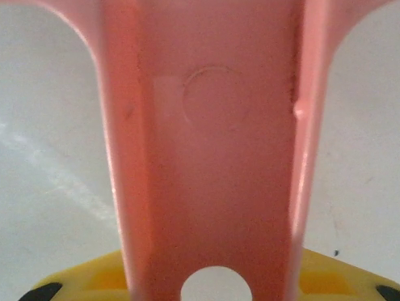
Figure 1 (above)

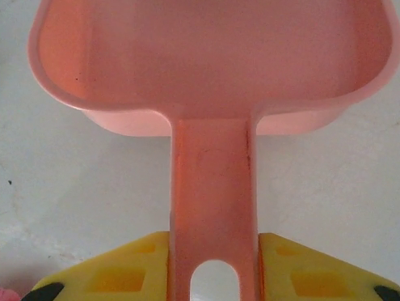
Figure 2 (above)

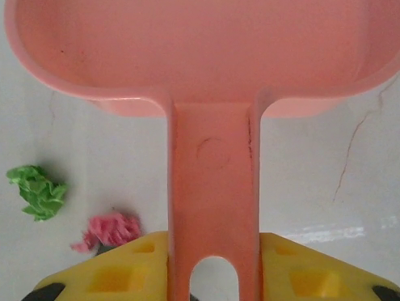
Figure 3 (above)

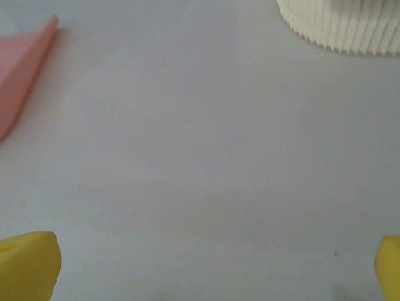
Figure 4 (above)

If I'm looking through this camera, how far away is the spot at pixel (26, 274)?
~8.4 centimetres

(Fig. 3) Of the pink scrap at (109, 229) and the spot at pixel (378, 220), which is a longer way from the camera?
The pink scrap at (109, 229)

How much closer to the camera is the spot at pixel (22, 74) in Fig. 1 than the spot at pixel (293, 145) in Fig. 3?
14.0 centimetres

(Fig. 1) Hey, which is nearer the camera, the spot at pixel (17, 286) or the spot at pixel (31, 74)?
The spot at pixel (31, 74)

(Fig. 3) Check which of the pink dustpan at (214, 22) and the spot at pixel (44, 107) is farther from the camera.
The spot at pixel (44, 107)

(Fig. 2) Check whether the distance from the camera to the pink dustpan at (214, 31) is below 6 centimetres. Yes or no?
No

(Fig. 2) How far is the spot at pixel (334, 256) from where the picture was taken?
~16.9 centimetres

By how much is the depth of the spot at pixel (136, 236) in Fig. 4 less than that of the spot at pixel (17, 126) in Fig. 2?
3.4 centimetres

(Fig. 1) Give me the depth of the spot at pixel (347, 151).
~11.5 centimetres

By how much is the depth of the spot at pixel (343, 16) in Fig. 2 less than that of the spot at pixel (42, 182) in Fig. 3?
18.8 centimetres

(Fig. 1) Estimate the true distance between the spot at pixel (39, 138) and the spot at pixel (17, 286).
~5.8 centimetres

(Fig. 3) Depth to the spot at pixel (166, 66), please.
~12.4 centimetres

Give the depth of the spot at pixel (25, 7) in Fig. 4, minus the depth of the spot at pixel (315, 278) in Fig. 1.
20.3 centimetres

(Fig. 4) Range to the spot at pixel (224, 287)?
~13.0 centimetres

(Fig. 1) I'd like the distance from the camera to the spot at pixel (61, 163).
~11.0 centimetres

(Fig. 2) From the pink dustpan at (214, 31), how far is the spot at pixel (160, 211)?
~9.8 centimetres

